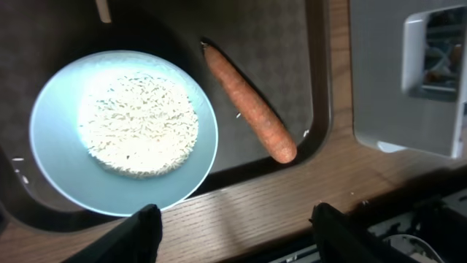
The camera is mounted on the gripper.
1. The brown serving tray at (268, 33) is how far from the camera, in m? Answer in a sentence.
The brown serving tray at (268, 33) has a depth from the camera of 0.212 m.
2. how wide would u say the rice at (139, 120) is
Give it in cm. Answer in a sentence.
To grasp the rice at (139, 120), the gripper must open about 9.2 cm.
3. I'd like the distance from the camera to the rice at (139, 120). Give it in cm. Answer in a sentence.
Measured from the camera, the rice at (139, 120) is 18.9 cm away.
